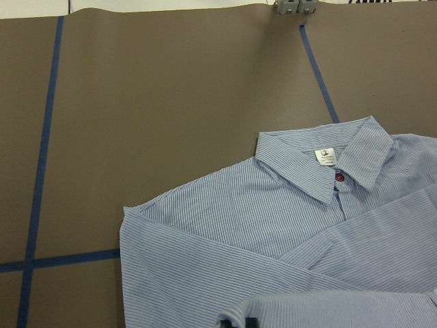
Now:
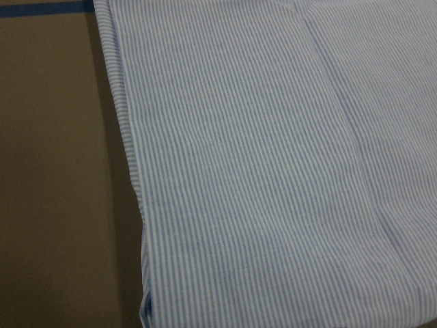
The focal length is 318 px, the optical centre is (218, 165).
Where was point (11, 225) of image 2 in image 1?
out of view
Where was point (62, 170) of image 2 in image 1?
out of view
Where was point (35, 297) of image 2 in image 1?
out of view
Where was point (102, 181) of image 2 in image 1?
out of view
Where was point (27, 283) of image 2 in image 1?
out of view
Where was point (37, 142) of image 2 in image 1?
out of view
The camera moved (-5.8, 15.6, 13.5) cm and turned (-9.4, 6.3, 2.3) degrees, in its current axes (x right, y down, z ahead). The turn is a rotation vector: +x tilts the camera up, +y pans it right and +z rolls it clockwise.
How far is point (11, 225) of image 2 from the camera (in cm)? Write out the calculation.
Same point in image 1: out of view, so can't triangulate
Depth: about 16.3 cm
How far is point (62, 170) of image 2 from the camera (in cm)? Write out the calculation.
Same point in image 1: out of view, so can't triangulate
Depth: about 17.5 cm
